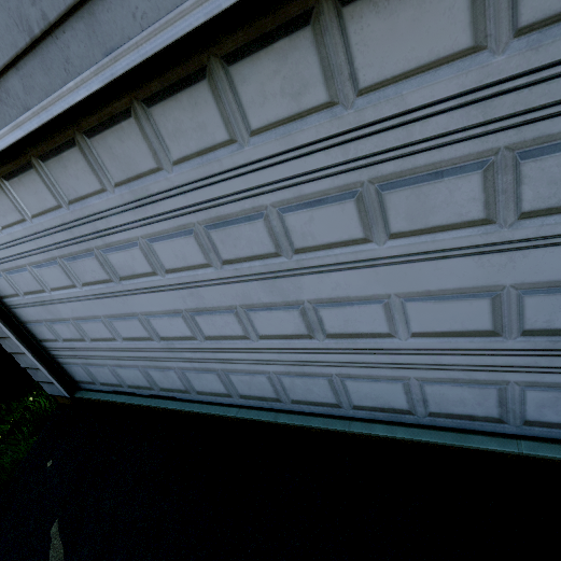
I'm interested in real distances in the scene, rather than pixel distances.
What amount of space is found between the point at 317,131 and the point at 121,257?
1.68 m

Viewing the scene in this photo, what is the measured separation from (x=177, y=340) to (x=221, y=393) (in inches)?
25.5

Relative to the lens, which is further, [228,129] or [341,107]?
[228,129]

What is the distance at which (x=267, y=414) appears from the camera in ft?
9.34

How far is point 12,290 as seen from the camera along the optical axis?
11.0 feet

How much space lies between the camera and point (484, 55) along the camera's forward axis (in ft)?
3.88

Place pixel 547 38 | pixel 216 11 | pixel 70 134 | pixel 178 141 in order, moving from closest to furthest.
1. pixel 547 38
2. pixel 216 11
3. pixel 178 141
4. pixel 70 134

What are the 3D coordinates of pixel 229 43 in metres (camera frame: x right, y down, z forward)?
(-0.21, -0.96, 1.42)

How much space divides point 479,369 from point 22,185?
3160 mm

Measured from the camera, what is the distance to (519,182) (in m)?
1.35

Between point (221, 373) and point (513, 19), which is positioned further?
point (221, 373)

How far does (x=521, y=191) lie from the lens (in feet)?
4.47

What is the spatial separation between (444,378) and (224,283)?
1437 millimetres

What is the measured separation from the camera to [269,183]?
67.3 inches

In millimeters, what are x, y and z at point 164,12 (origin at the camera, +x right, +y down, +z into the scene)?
(-441, -1007, 1311)

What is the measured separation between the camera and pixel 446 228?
60.6 inches

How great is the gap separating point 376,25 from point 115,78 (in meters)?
1.10

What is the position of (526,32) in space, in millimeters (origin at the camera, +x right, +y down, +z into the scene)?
(757, -765, 1119)

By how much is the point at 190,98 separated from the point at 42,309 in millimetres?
2858

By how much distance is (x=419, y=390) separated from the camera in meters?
2.15

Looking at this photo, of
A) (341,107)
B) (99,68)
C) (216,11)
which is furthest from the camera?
(99,68)

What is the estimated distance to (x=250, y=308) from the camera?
227cm
